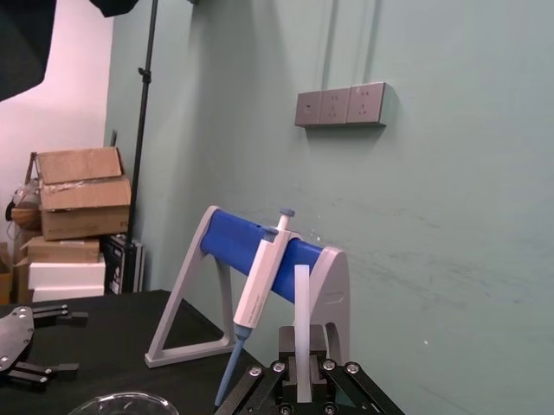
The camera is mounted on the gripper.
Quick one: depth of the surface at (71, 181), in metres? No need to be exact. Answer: Roughly 1.65 metres
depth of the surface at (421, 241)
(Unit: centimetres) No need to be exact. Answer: Roughly 69 centimetres
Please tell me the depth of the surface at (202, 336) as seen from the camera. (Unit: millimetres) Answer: Roughly 687 millimetres
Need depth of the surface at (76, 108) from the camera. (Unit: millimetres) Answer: Roughly 2322 millimetres
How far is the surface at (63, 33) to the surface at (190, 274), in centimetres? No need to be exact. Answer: Roughly 243 centimetres
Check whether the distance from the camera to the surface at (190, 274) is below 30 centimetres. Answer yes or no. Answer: No
